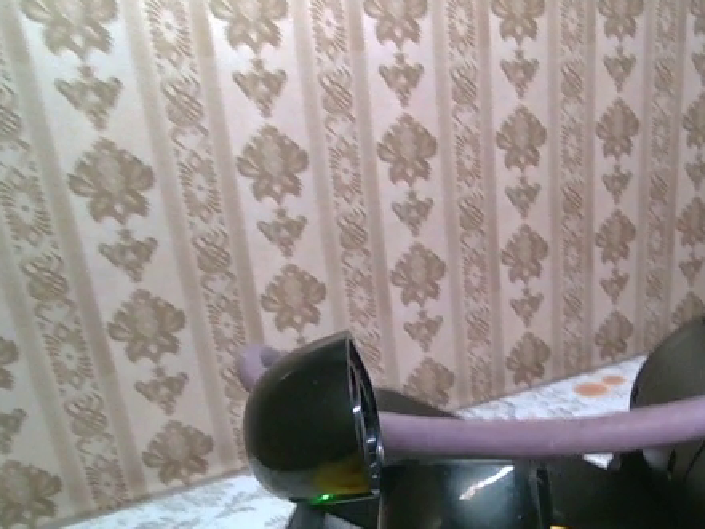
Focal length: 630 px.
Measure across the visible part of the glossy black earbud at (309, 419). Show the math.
Real size ≈ 1.9 cm
Edge pixels: (296, 350), (326, 500)
Size in pixels = √((326 - 296)² + (500 - 350)²) = 153 px
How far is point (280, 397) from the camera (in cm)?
7.4
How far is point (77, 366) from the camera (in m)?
0.574
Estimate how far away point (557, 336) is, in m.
0.816
